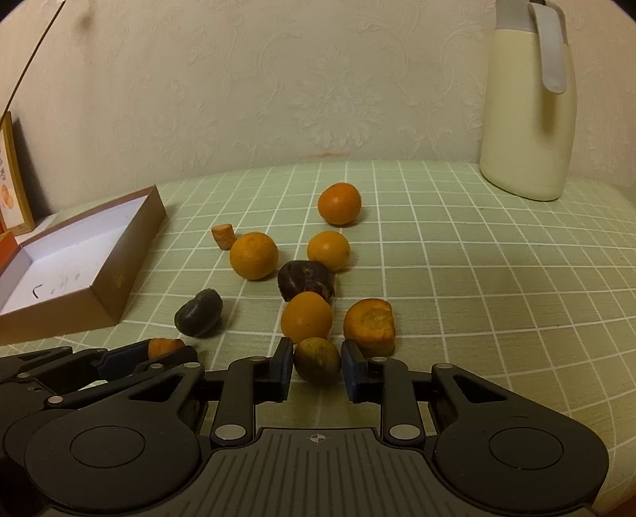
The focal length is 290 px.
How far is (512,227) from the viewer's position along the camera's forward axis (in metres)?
0.262

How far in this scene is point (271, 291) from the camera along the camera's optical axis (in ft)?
0.763

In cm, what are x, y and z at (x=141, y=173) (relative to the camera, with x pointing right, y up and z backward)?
(-35.1, 20.1, -49.1)

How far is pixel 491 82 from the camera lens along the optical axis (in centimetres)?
27.1

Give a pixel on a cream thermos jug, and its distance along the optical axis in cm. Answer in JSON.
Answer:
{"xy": [529, 107], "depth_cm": 23.3}

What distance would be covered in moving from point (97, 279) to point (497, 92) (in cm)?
46.6

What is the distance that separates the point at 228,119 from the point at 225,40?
136 mm

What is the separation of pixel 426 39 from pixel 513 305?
0.374 meters

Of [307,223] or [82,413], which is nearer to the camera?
[82,413]

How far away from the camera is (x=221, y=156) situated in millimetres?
465

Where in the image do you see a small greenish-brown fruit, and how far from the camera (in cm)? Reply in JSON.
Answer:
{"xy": [317, 359], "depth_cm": 13.3}

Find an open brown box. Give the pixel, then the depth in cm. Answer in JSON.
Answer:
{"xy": [131, 246], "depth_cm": 26.8}

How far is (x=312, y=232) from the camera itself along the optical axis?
0.951 feet

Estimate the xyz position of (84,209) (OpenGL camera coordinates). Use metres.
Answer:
(-0.485, 0.134, -0.467)

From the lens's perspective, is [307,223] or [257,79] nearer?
[307,223]

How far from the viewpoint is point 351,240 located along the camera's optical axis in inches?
10.74

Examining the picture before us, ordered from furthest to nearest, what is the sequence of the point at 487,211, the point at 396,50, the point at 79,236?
1. the point at 79,236
2. the point at 396,50
3. the point at 487,211

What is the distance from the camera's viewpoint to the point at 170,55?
1.123ft

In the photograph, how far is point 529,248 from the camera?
0.233 meters

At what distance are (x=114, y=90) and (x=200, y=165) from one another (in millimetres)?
246
